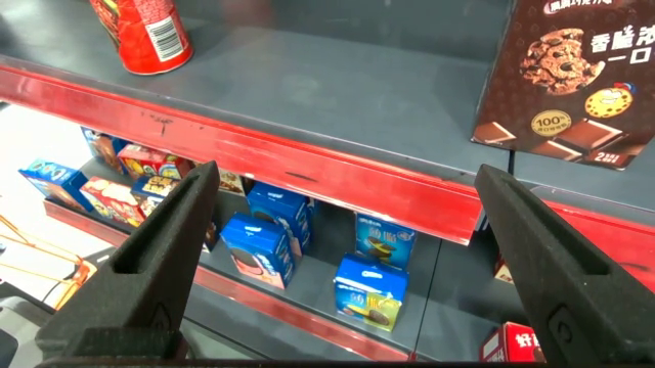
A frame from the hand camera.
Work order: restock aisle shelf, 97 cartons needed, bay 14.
- Camera-to-red shelf lip located at x=306, y=153 range?
- about 0.247 m
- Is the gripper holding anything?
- No, nothing
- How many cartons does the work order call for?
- 97 cartons
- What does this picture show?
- A two-fingered gripper is in front of dark shelves with red edges that hold small packaged snack boxes and a red can.
